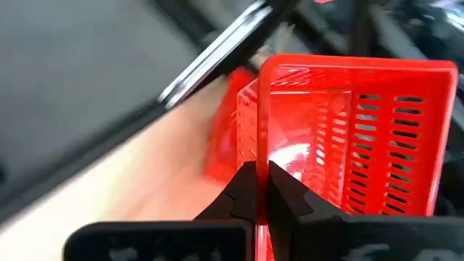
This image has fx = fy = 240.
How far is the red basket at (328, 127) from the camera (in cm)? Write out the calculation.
Actual size ≈ 17.8 cm
Opposite edges: (213, 128), (445, 139)
Size in pixels = √((445 − 213)² + (139 − 128)²) = 232 px
Depth = focal length × actual size ÷ size in pixels = 240 × 17.8 ÷ 232 = 18.4 cm
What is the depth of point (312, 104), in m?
0.17
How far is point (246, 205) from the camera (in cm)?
6.5
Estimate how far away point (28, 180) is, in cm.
14.9
